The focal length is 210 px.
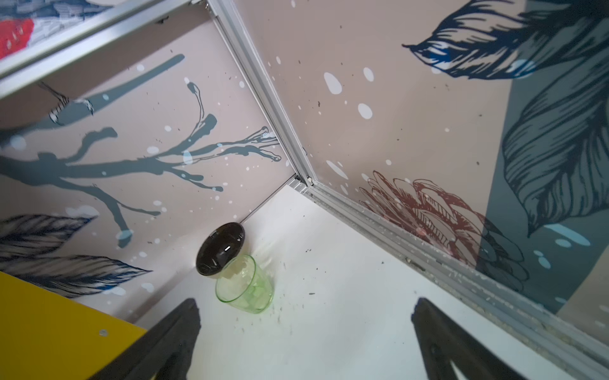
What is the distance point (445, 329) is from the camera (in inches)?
2.96

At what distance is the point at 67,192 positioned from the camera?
1.277 ft

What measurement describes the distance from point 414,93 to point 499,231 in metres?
0.185

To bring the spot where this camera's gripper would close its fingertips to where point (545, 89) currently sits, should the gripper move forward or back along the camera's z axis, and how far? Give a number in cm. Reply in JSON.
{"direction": "forward", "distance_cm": 5.3}

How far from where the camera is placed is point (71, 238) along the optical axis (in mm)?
414

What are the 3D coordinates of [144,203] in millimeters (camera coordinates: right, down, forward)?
(-353, 32, 467)

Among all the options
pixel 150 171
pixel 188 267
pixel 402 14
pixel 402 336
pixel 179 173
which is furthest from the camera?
pixel 188 267

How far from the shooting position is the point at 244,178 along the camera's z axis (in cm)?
57.6

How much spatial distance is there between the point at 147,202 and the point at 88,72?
239mm

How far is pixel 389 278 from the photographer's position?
1.067 ft

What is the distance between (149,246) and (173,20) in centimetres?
44.6

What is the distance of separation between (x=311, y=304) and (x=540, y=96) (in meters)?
0.344

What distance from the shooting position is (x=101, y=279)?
0.461m

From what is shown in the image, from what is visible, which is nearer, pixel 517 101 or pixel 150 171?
pixel 517 101

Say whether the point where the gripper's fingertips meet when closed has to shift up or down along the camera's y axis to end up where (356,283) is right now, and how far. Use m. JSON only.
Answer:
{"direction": "down", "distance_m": 0.091}

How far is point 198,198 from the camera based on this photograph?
0.529 m

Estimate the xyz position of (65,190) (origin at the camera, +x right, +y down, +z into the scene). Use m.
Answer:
(-0.436, 0.004, 0.387)

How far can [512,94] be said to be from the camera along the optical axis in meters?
0.164

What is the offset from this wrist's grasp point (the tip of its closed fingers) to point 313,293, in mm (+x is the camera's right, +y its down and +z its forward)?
(13, 113, 261)

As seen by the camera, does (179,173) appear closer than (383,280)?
No

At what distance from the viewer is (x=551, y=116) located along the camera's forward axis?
0.156 meters

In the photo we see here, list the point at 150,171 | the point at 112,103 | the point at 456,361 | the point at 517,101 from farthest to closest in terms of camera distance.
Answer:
the point at 150,171, the point at 112,103, the point at 517,101, the point at 456,361

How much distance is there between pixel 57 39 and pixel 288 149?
1.369ft

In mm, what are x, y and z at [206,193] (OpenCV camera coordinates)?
(-247, 14, 535)

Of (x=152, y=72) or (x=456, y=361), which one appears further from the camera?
(x=152, y=72)

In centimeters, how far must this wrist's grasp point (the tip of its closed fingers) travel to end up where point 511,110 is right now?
21.1

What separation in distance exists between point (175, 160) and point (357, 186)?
40.3 centimetres
